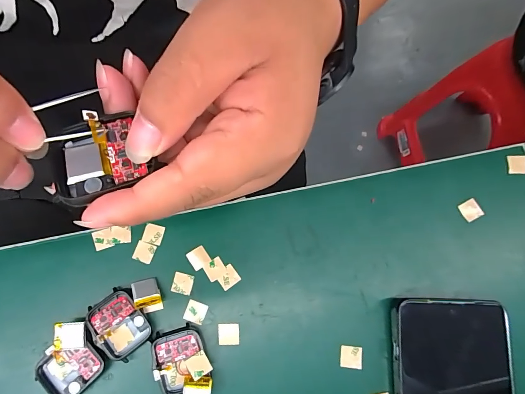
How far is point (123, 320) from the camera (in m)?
0.234
